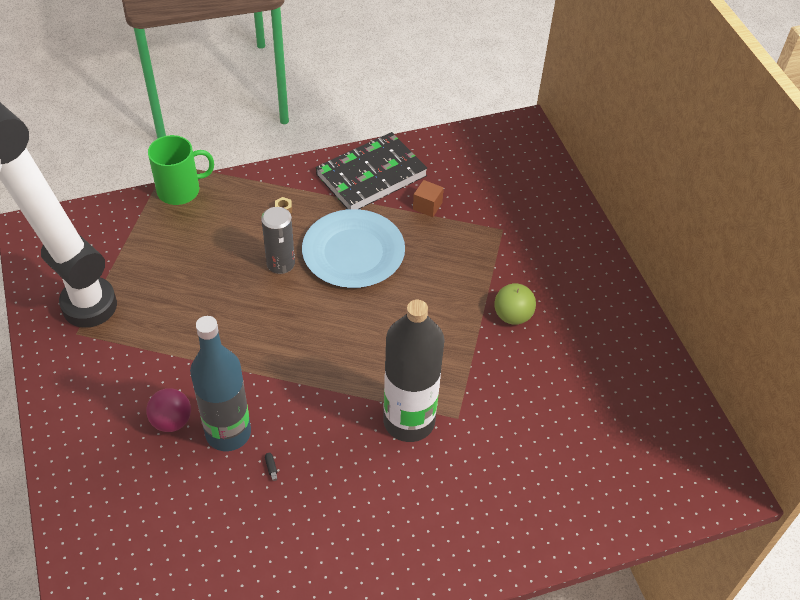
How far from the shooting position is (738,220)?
156.2 centimetres

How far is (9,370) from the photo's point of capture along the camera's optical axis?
2598mm

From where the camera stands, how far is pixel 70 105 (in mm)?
3207

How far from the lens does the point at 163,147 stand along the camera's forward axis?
1.97 metres

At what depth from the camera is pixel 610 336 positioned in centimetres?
183.3

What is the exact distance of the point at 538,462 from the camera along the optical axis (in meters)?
1.67

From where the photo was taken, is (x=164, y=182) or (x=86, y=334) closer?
(x=86, y=334)

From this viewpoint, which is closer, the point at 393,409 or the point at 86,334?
the point at 393,409

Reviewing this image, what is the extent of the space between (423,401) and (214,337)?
34.7cm

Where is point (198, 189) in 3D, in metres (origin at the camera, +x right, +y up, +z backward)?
(-0.399, 0.219, -2.015)

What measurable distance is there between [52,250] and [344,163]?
630 millimetres

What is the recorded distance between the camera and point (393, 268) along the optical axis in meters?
1.90

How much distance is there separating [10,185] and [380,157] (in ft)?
2.56

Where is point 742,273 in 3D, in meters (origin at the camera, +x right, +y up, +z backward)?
(0.534, 0.041, -1.585)

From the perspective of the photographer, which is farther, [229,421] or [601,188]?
[601,188]

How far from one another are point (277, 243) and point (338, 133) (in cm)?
140.7

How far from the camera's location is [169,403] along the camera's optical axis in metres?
1.64
